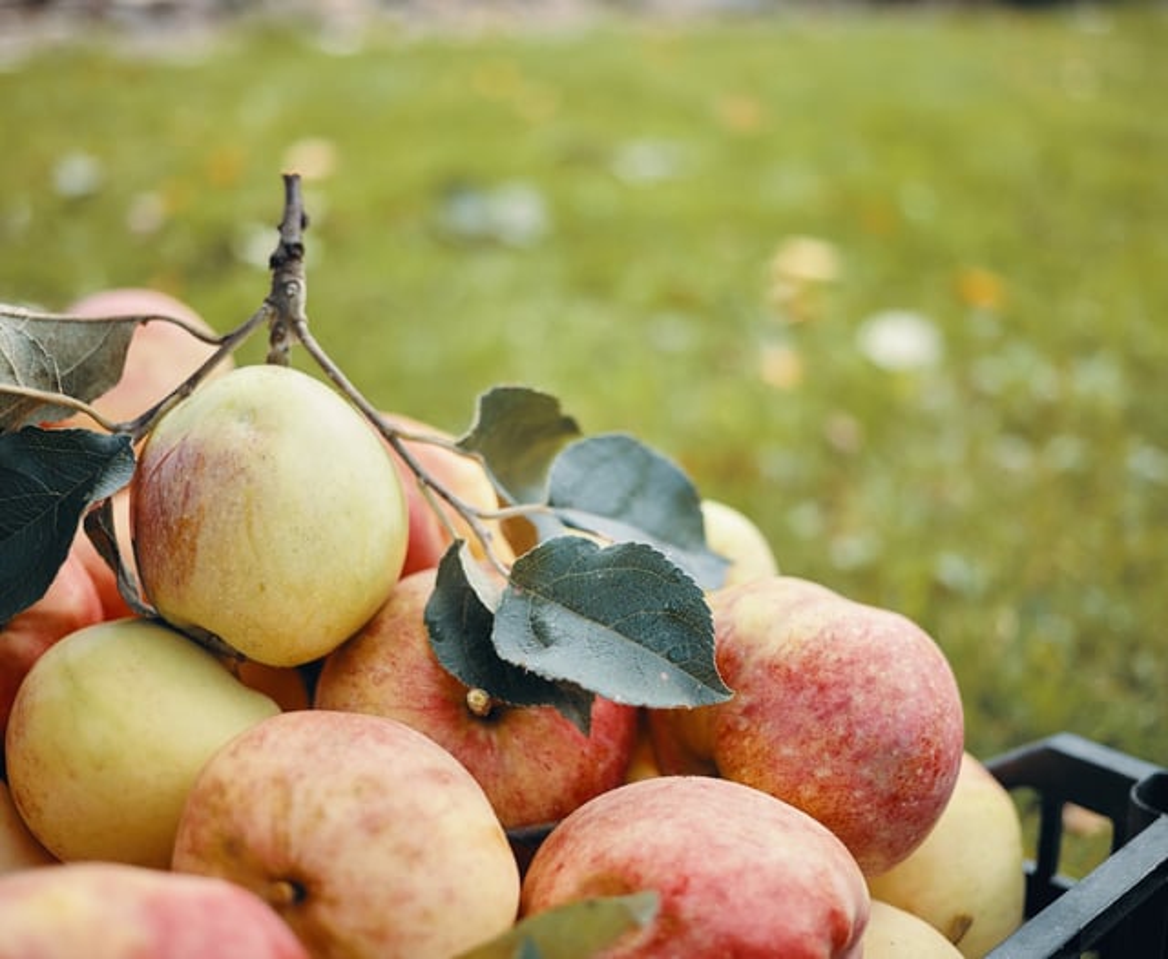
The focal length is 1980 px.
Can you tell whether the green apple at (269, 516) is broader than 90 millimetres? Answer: no
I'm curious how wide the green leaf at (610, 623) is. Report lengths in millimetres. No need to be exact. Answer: roughly 37 millimetres
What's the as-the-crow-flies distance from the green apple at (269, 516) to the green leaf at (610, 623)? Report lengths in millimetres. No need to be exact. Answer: roughly 85 millimetres
